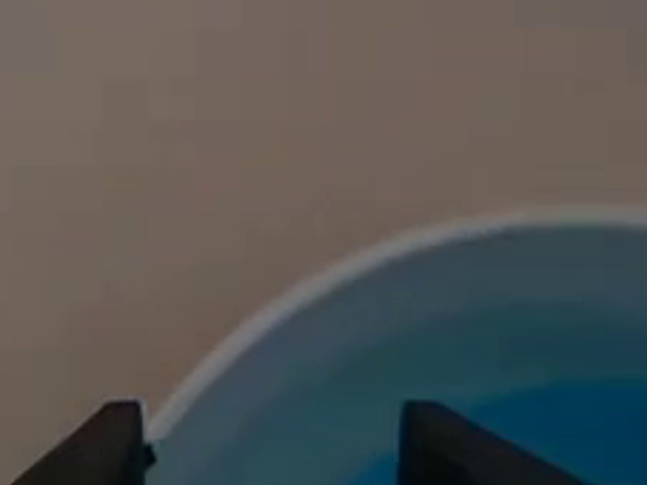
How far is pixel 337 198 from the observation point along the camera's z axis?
244mm

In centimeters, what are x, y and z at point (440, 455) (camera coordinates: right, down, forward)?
(1.1, 2.0, 9.0)

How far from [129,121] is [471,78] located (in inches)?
3.62

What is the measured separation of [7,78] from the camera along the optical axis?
23.1cm

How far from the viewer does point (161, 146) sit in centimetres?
23.7

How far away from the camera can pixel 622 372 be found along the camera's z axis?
201 mm

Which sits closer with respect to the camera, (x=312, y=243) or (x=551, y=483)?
(x=551, y=483)

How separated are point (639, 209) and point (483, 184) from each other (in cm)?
4.3

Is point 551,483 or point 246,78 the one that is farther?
point 246,78

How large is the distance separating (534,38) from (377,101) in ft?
0.15

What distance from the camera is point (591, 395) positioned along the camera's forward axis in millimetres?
202

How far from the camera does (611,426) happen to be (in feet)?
0.66

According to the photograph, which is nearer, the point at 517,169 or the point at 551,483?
the point at 551,483

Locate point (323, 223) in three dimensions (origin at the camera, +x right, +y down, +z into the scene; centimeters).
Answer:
(-0.1, -0.5, 24.2)

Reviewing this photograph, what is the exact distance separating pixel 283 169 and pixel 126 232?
0.04 meters

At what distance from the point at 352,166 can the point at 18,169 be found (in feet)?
0.28

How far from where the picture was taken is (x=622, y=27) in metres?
0.27

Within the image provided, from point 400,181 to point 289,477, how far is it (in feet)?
0.29

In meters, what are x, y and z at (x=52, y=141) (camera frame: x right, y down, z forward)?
(-0.070, -0.026, 0.231)

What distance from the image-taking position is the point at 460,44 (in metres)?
0.26

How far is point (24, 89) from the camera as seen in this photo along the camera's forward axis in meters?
0.23
